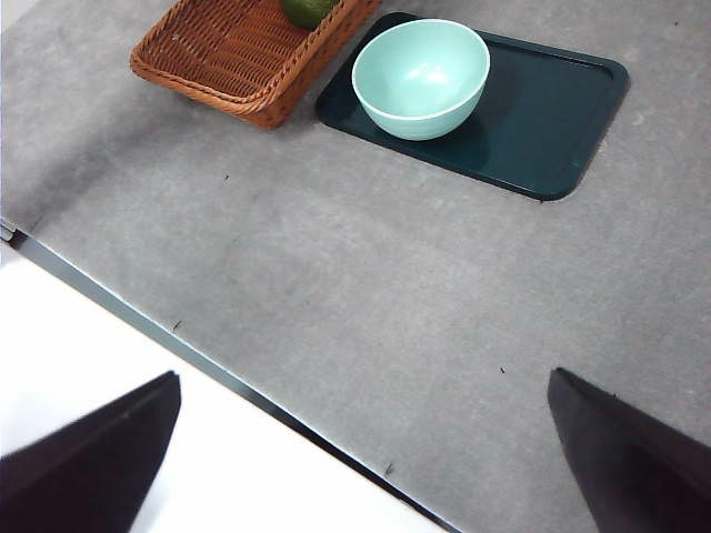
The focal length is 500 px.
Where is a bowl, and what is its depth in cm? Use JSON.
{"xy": [421, 78], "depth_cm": 49.3}
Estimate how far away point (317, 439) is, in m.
0.38
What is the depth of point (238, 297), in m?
0.44
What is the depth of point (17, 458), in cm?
8.2
